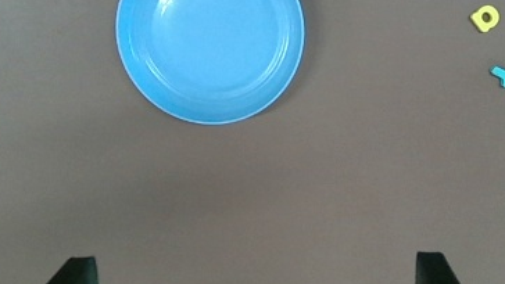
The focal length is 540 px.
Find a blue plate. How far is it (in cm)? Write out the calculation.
Position in the image: (211, 27)
Edge pixels: (117, 30), (303, 30)
Span in the image = 303 - 117 = 186 px
True span ~ 19.5 cm
Depth = focal length * true span / span in the image = 540 * 19.5 / 186 = 56.6 cm
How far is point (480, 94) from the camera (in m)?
0.584
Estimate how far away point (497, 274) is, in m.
0.617
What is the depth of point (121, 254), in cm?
62.8
